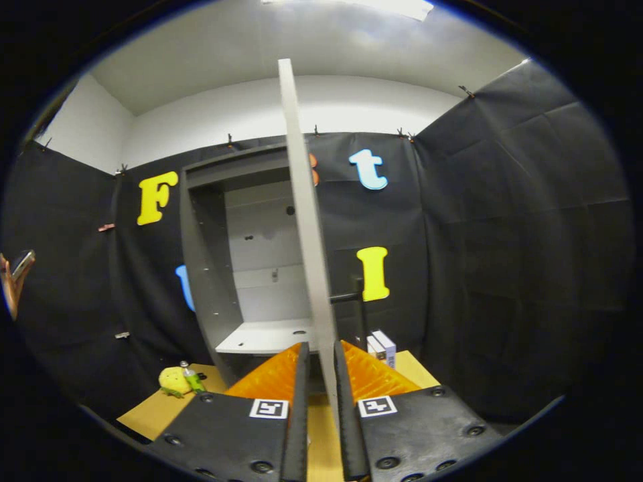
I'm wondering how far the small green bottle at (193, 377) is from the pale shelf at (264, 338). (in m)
Straight line: 0.382 m.
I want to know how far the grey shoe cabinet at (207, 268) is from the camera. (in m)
Its depth is about 0.616 m.
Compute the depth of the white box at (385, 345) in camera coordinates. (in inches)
It's roughly 23.8 in from the lens.
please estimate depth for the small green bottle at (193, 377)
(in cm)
Roughly 55.1 cm.
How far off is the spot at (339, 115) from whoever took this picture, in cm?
It's 115.6 cm away.
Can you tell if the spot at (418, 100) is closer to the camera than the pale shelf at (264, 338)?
no
